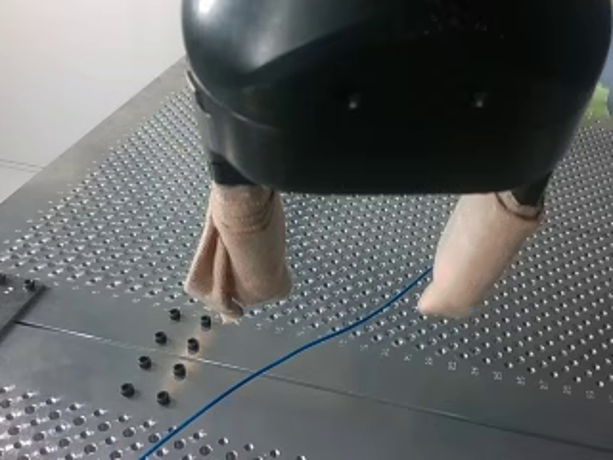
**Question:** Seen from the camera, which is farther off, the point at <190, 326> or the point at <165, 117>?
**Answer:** The point at <165, 117>.

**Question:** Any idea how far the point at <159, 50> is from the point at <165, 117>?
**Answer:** 32.2 inches.

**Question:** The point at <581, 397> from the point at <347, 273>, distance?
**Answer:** 9.7 inches.

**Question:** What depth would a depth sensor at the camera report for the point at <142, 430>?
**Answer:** 17.3 inches.

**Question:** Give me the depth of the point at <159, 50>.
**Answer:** 63.2 inches.

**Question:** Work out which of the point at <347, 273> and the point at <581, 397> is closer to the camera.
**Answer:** The point at <581, 397>.

